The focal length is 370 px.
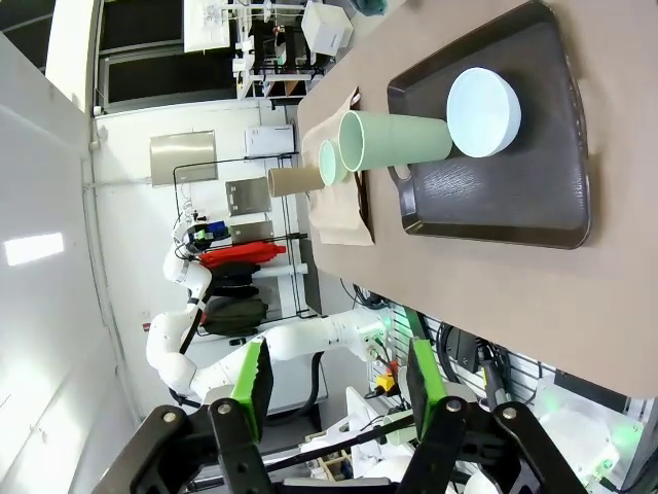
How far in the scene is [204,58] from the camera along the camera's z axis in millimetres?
4277

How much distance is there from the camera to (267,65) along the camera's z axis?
303.7 cm

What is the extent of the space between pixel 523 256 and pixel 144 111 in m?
4.94

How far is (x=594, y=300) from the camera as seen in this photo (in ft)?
1.15

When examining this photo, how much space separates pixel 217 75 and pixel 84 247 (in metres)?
2.73

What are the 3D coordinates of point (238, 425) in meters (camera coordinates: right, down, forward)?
(-0.027, 0.047, 0.094)

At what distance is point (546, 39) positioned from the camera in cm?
33.4

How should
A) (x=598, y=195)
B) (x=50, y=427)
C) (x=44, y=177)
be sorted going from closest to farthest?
(x=598, y=195) → (x=50, y=427) → (x=44, y=177)

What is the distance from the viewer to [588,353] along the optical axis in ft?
1.19

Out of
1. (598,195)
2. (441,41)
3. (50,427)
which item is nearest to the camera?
(598,195)

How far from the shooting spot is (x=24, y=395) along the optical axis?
1763 millimetres

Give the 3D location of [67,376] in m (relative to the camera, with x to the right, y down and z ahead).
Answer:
(-2.293, 1.041, 2.516)

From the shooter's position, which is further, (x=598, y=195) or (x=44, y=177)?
(x=44, y=177)

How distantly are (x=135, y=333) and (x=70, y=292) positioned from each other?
1495 millimetres

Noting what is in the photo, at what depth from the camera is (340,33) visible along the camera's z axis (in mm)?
2476

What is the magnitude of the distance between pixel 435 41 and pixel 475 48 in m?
0.11

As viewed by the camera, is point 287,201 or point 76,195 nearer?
point 76,195

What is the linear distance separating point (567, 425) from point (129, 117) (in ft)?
16.86

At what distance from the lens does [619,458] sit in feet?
1.32

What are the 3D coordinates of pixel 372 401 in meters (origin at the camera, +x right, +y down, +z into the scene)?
(0.137, 0.520, 1.250)

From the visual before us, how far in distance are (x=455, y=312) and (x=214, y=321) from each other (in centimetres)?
404.0

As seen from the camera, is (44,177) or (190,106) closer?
(44,177)

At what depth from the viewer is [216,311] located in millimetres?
4288
